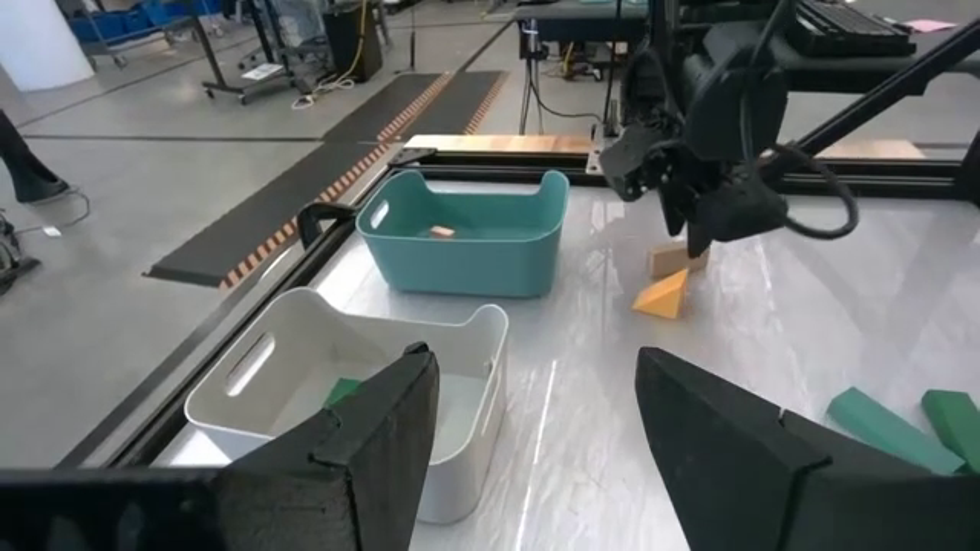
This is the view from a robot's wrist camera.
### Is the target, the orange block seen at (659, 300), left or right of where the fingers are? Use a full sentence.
The orange block seen at (659, 300) is positioned to the gripper's right.

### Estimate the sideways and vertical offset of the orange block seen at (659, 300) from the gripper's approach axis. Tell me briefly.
Shift 5.8 in to the right and 4.9 in down.

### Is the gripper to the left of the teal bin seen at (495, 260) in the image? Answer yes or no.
no

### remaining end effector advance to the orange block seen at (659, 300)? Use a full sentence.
The axial distance from the jaws to the orange block seen at (659, 300) is 13.6 in.

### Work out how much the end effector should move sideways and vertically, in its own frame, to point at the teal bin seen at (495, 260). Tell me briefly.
You'd move 0.4 in to the left and 3.6 in down.

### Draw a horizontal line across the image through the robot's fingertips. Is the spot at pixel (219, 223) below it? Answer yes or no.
No.

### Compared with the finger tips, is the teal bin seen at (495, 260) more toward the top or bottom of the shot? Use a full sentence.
The teal bin seen at (495, 260) is nearer the top of the shot than the finger tips.

